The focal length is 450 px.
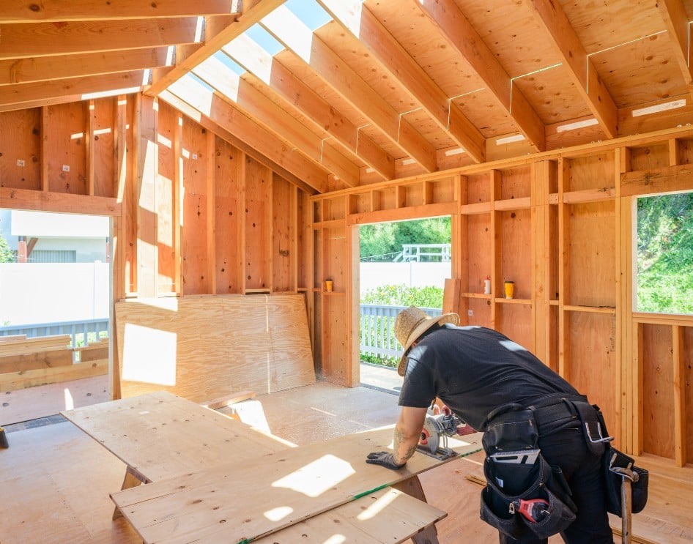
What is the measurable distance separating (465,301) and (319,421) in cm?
217

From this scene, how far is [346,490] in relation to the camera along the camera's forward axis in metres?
1.94

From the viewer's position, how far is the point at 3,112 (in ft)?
15.1

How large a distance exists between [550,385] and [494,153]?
361 centimetres

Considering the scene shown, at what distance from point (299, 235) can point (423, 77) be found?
3.61 meters

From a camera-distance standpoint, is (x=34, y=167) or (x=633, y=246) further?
(x=34, y=167)

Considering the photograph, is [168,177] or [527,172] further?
[168,177]

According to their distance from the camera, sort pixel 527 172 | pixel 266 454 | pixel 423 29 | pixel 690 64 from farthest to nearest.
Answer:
1. pixel 527 172
2. pixel 423 29
3. pixel 690 64
4. pixel 266 454

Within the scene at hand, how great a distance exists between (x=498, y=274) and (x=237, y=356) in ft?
11.8

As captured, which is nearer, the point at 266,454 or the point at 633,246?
the point at 266,454

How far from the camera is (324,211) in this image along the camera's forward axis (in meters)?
7.09

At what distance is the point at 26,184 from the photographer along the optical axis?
4.79 meters

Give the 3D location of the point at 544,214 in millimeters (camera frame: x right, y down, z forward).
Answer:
(1960, -565, 4426)

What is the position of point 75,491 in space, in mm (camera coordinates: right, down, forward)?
(-2061, 1673, 3406)

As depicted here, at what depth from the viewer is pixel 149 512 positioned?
1.78 metres

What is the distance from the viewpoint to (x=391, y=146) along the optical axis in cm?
570

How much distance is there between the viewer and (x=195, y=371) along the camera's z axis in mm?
5738

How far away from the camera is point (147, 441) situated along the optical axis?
9.11ft

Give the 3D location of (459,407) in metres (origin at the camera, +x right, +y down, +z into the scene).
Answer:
(0.51, 0.61, 2.02)

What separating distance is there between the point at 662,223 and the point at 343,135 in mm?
11294

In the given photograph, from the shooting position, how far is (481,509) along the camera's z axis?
180cm

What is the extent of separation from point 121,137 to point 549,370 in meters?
5.31

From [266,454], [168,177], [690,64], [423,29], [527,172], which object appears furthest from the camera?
[168,177]
